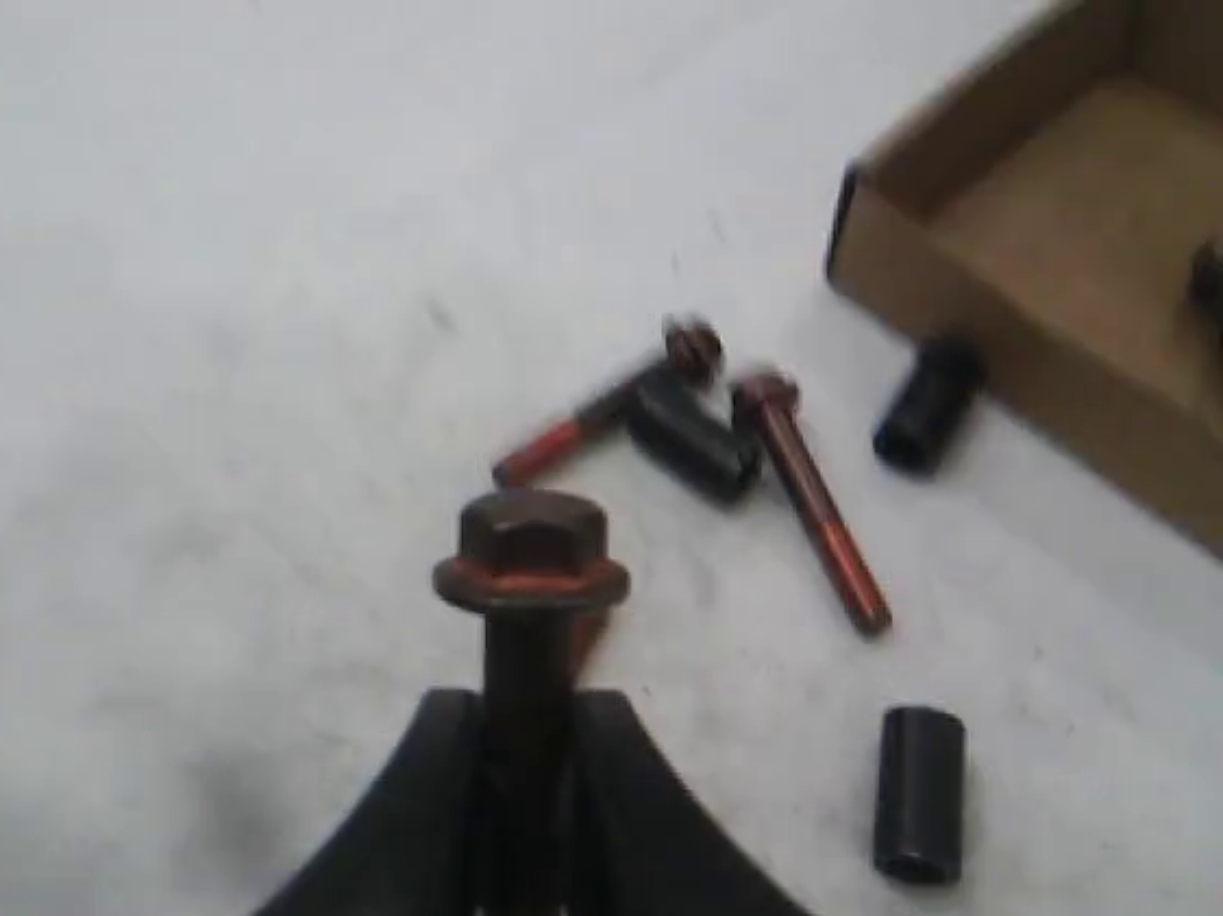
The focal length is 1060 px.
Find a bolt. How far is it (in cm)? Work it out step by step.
Position in the image: (767, 397)
Edge pixels: (753, 377), (858, 630)
Size in pixels = sqrt((858 - 753)^2 + (630 - 377)^2) = 274 px
True size ≈ 7.2 cm
Distance = focal length * true size / size in pixels = 1060 * 7.2 / 274 = 27.9 cm
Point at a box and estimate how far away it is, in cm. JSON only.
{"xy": [1032, 218], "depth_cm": 33.6}
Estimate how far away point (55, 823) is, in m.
0.244
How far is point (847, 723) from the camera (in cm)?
25.2
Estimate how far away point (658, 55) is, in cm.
38.4
